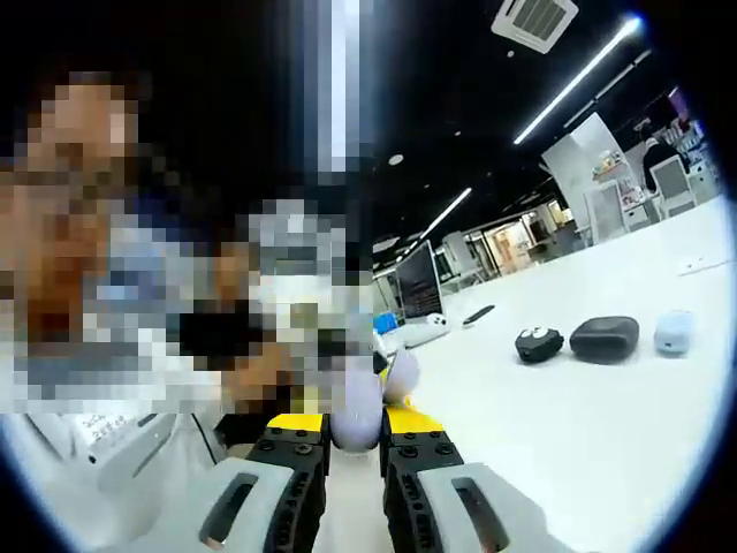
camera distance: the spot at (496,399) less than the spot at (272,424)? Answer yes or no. No
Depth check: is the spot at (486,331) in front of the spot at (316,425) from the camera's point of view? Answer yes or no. No
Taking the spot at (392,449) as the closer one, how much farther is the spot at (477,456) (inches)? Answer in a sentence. The spot at (477,456) is 3 inches farther back.
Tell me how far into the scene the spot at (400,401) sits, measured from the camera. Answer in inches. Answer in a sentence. I'd estimate 4 inches.
